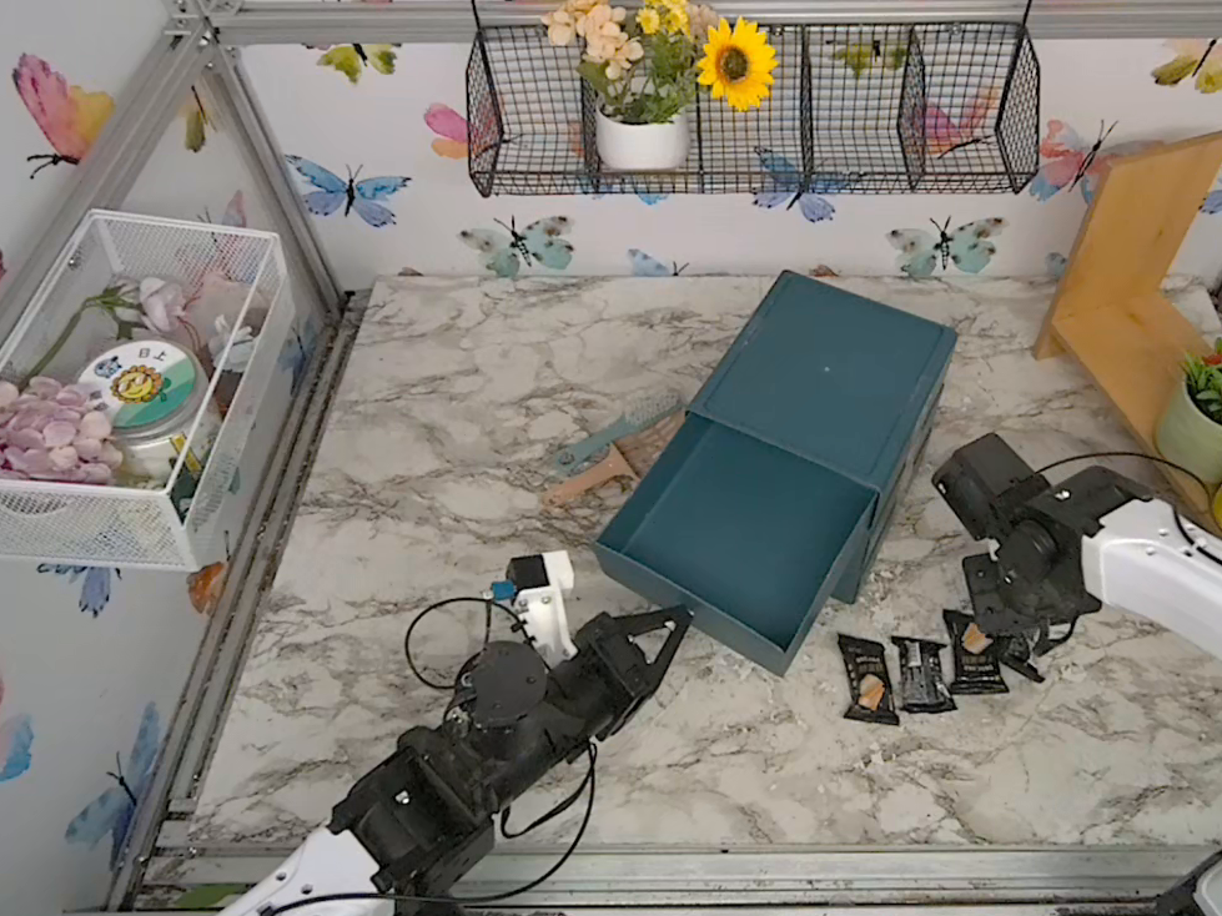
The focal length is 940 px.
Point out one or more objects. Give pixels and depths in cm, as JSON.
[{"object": "white flower pot with sunflower", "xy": [660, 46], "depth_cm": 87.5}, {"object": "round green tin", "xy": [152, 387], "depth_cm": 66.6}]
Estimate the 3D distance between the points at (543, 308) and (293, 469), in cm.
35.2
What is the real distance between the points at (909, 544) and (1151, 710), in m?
0.274
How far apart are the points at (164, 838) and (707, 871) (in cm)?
48.6
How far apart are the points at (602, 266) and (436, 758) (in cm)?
75.9
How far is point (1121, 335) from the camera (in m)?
1.102
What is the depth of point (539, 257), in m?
1.238
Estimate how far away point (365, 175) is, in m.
1.120
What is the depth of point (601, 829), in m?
0.821
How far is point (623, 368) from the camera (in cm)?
115.3
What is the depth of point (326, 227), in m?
1.178
